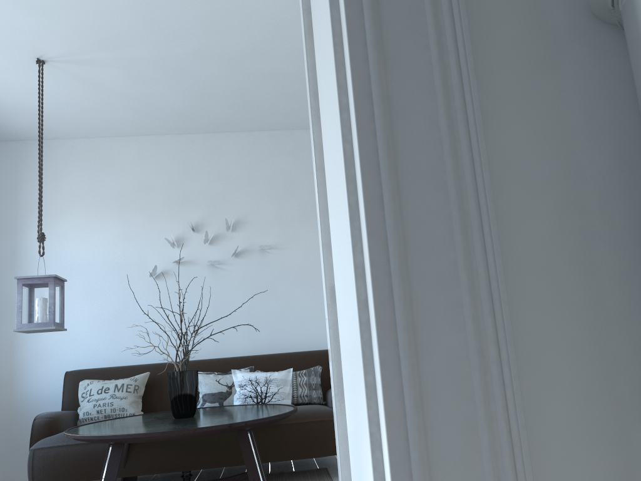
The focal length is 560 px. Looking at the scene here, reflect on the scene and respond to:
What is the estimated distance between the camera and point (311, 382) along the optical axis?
418cm

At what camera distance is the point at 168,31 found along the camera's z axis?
3.40 meters

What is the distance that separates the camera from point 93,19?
3.23 m

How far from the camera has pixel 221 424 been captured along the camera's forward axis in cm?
269

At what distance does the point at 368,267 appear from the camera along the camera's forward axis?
28.4 inches

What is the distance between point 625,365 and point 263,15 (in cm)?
309

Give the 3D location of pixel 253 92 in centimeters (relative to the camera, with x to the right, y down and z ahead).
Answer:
(-52, -122, 427)

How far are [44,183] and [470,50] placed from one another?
4.72m

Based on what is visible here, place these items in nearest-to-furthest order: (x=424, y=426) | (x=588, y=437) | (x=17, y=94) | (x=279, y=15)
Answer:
1. (x=424, y=426)
2. (x=588, y=437)
3. (x=279, y=15)
4. (x=17, y=94)

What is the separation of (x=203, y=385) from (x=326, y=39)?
3.56 m

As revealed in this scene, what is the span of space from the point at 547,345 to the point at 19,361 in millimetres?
4631

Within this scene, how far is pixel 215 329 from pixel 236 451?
1.31 metres

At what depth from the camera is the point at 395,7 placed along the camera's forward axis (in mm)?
786

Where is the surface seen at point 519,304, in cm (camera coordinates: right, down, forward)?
(28, 8, 78)

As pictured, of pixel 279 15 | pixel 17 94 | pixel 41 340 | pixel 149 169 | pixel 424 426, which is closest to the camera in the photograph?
pixel 424 426

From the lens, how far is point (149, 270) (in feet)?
15.3

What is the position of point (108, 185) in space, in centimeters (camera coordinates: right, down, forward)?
(-182, -56, 477)

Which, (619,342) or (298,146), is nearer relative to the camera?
(619,342)

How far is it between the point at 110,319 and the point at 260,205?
1567 mm

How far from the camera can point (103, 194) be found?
4.76 meters

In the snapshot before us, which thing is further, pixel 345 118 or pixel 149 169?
pixel 149 169

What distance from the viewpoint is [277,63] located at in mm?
3877

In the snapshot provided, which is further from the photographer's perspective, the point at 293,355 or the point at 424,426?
the point at 293,355
